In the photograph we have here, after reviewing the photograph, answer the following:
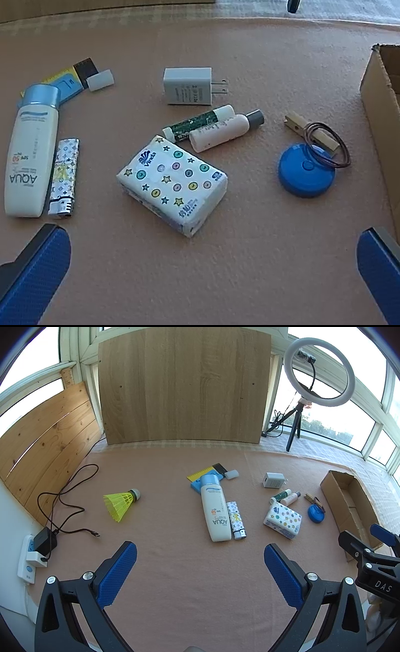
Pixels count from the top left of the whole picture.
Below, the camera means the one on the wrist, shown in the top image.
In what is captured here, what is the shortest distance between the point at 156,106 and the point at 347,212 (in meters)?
0.214

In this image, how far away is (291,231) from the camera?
26.5 cm

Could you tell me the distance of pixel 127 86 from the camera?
1.212ft

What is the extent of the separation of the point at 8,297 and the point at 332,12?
1.695 ft

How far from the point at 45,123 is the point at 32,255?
0.256 m

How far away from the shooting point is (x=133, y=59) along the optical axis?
1.304ft

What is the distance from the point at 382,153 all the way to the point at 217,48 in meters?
0.230

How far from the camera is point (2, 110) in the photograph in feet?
1.190

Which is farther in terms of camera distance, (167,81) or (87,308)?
(167,81)

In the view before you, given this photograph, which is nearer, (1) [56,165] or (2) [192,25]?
(1) [56,165]

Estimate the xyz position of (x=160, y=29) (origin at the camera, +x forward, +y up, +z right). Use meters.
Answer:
(0.428, 0.176, -0.053)

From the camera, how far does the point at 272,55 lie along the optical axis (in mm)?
386

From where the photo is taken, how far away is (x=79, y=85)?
369 millimetres

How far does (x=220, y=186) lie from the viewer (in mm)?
266

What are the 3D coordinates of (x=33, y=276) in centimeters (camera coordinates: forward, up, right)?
(8.3, -3.2, -4.6)

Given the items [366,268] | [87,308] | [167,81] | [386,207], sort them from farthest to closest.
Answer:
[167,81] > [386,207] > [87,308] > [366,268]

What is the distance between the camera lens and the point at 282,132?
322mm
